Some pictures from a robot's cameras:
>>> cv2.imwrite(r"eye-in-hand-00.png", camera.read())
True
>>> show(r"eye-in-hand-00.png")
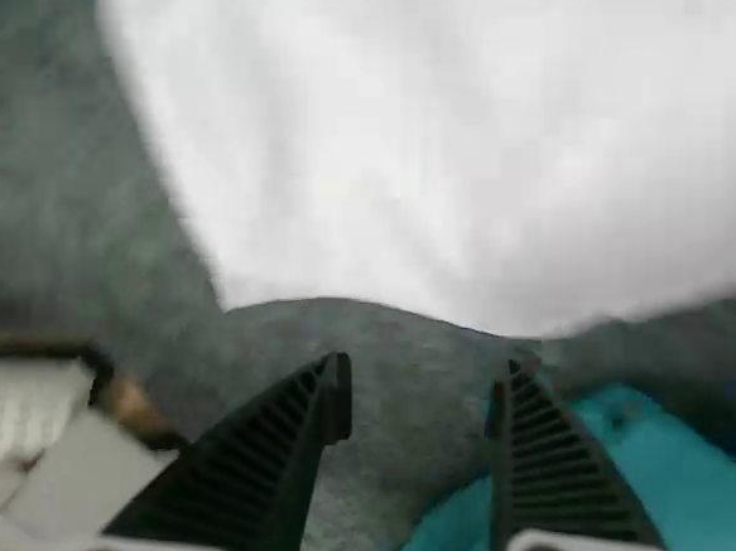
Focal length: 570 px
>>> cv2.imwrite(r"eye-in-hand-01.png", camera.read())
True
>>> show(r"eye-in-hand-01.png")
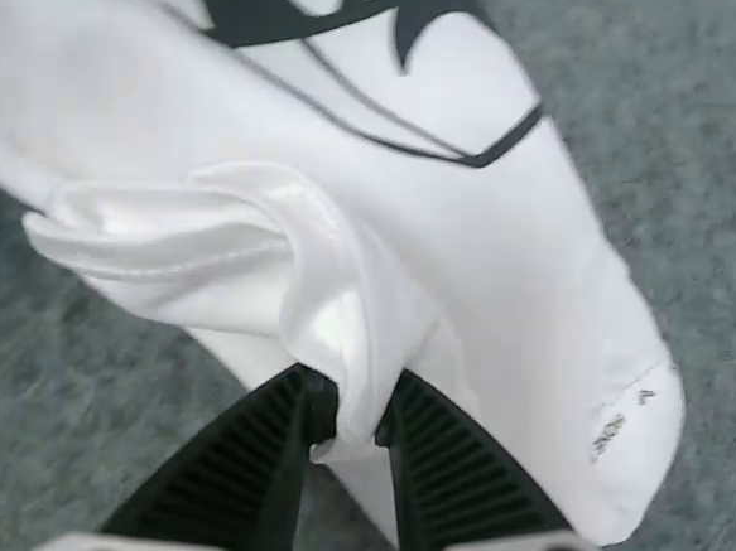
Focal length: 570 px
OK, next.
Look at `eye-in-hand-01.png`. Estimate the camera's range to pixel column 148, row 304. The camera is 14 centimeters from pixel column 148, row 304.
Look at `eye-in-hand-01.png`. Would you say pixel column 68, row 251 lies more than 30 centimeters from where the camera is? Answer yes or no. No.
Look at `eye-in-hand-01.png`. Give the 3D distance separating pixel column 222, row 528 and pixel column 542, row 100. It comes to 16 centimeters.
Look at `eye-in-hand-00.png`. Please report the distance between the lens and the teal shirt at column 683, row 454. 17 centimeters.
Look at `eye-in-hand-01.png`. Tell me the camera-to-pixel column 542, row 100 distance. I'd say 19 centimeters.
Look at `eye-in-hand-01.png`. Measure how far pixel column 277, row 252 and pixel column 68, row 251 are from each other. About 4 centimeters, straight-line.
